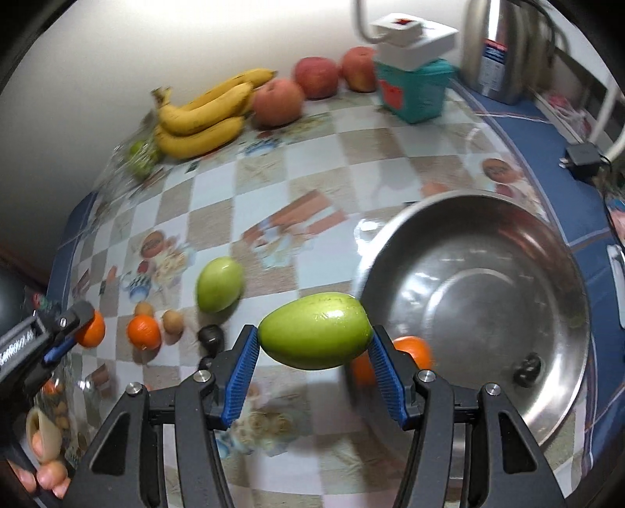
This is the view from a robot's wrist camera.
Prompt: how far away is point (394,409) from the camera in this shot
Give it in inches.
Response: 2.8 in

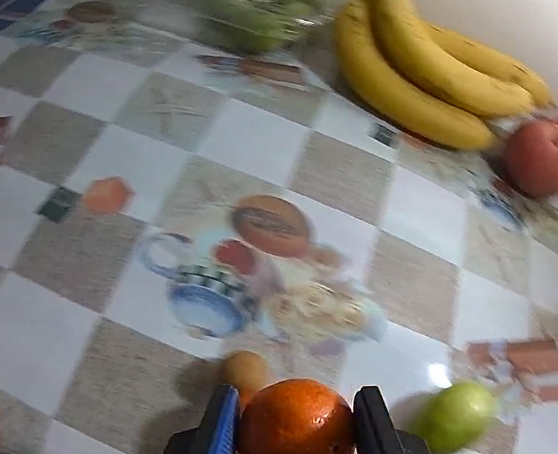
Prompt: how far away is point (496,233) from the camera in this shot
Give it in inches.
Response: 12.1 in

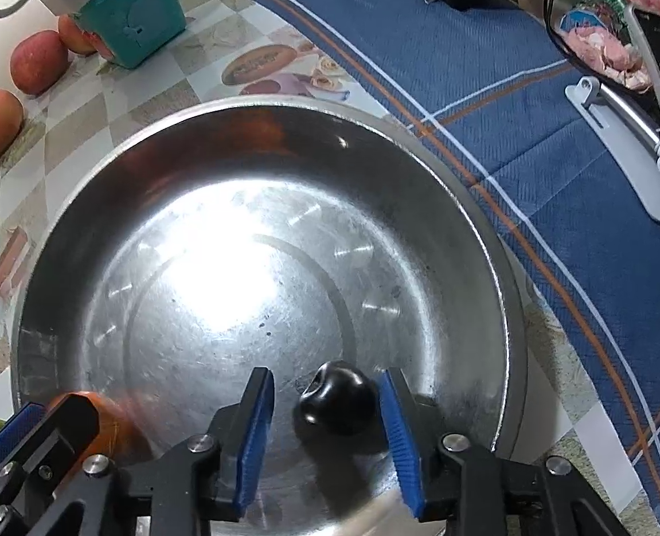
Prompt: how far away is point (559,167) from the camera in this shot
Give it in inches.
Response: 6.5 in

